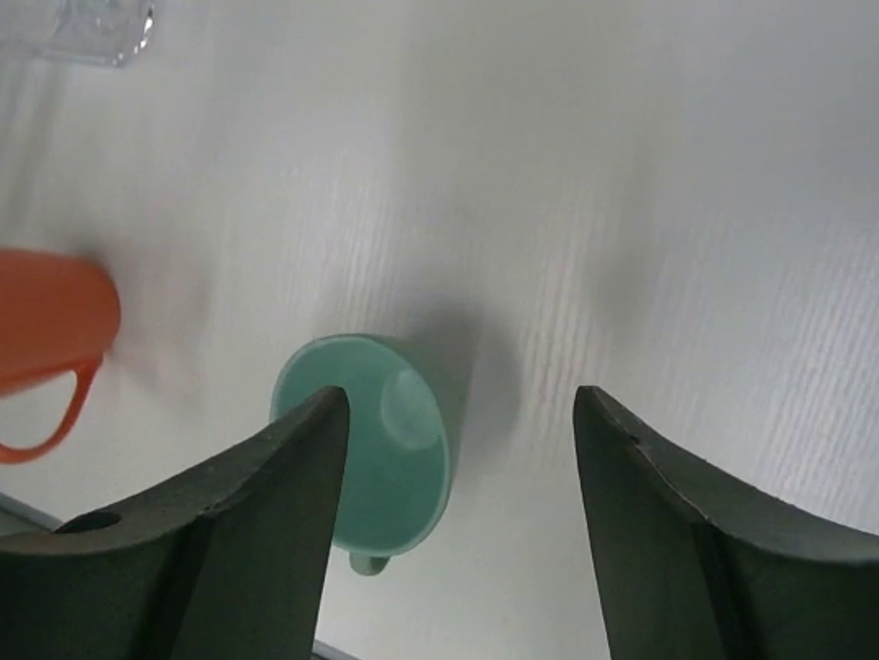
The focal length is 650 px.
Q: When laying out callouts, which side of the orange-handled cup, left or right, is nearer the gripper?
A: right
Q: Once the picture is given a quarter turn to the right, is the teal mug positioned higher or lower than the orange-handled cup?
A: lower
